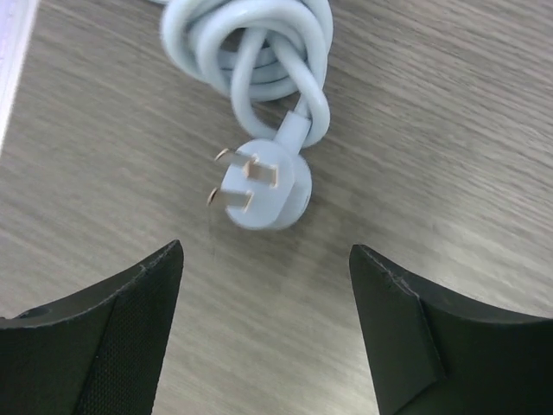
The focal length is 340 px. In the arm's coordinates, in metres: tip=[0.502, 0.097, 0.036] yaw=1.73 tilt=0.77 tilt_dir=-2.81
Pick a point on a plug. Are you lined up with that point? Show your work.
Plug: at (263, 192)
Going straight down, the gripper lands at: (274, 243)
Gap right in the image ≈ 0.000 m
Gap up in the image ≈ 0.026 m
Image right, in the arm's axes = (cos(yaw), sin(yaw)) = (cos(1.73), sin(1.73)) = (-0.159, 0.987)
Image up, in the arm's axes = (-sin(yaw), cos(yaw)) = (-0.987, -0.159)
Move = gap right × image right + gap up × image up = 0.000 × (-0.159, 0.987) + 0.026 × (-0.987, -0.159) = (-0.026, -0.004) m
New position = tip + move = (0.502, 0.097) + (-0.026, -0.004) = (0.476, 0.093) m
Length of the move = √((-0.026)² + (-0.004)²) = 0.026 m
Lined up (within 0.02 m)? 0.026 ≥ 0.02, so no
